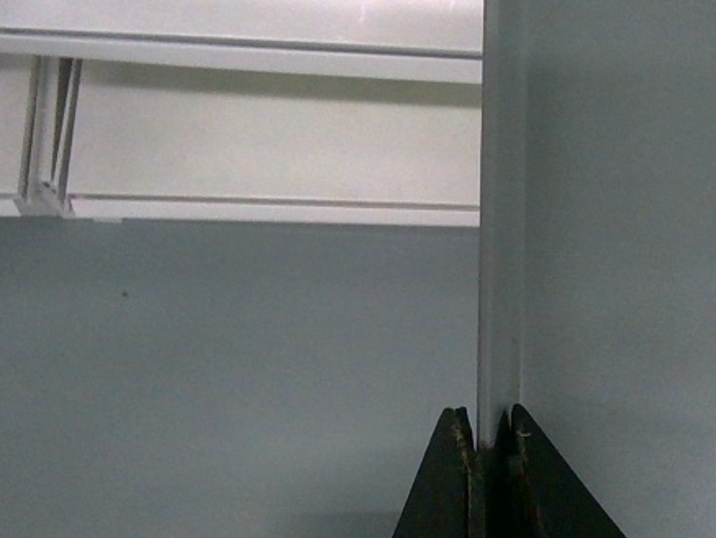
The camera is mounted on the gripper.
The camera sees the point at <95, 22> at a depth of fifty-nine centimetres.
Between the point at <656, 86> and the point at <87, 17>, the nearer to the camera turns out to be the point at <656, 86>.
The depth of the point at <163, 204> is eighty-three centimetres.
In camera coordinates, the point at <605, 465> has a depth of ten centimetres.
As far as I can tell, the point at <538, 524> is seven centimetres from the camera.
